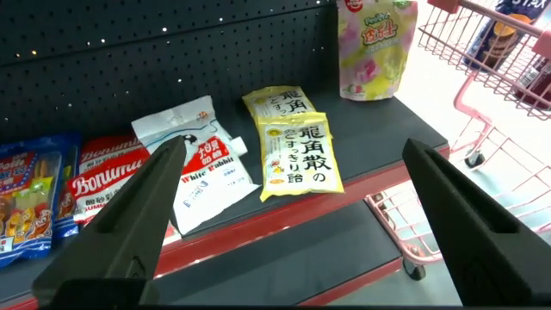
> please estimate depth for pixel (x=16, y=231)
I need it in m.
0.381 m
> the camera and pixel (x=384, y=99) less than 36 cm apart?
no
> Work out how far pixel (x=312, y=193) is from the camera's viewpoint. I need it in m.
0.450 m
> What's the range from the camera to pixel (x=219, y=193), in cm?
43.3 cm
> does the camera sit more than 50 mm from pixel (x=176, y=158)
yes
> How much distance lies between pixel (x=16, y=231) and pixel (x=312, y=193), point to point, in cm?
41.7 cm
